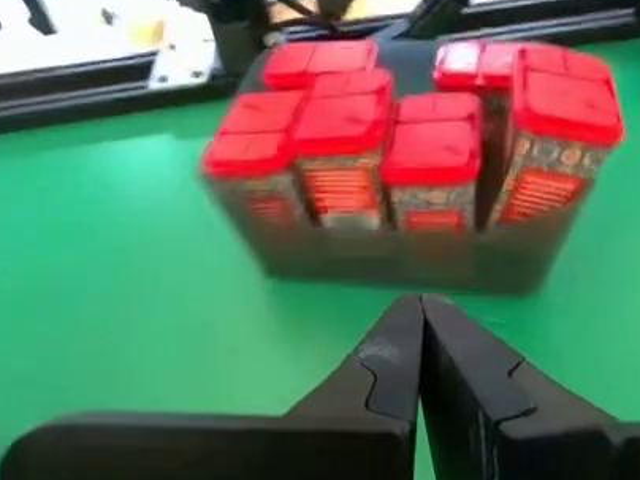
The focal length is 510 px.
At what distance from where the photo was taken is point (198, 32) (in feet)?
1.586

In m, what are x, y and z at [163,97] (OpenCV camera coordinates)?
(-0.131, -0.121, 0.445)

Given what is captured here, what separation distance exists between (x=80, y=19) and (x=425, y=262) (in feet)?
7.895

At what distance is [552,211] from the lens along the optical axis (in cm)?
22.8

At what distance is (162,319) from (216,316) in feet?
0.107

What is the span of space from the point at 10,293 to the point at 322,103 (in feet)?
0.791

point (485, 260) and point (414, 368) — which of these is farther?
point (485, 260)

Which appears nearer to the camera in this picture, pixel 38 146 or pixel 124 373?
pixel 124 373

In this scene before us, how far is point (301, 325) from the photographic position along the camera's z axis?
0.953 ft

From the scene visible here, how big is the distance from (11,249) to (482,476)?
38.7 centimetres

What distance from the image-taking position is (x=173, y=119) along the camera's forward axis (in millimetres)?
439

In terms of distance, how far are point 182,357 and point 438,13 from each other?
0.309m

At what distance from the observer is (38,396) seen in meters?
0.293

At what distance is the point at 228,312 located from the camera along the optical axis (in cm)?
30.5

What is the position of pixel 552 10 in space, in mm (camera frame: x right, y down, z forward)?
(210, -208, 439)

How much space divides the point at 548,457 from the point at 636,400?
0.770ft

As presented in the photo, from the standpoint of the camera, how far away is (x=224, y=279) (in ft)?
1.056

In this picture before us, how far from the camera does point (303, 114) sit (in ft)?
0.825

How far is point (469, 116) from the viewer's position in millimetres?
243

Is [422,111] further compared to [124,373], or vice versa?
[124,373]

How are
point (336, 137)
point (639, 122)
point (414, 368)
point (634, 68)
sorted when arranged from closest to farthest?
point (414, 368) → point (336, 137) → point (639, 122) → point (634, 68)

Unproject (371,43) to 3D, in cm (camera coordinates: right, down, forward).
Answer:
(3.0, -11.3, 29.2)

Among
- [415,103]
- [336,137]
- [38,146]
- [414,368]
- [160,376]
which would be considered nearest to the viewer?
[414,368]
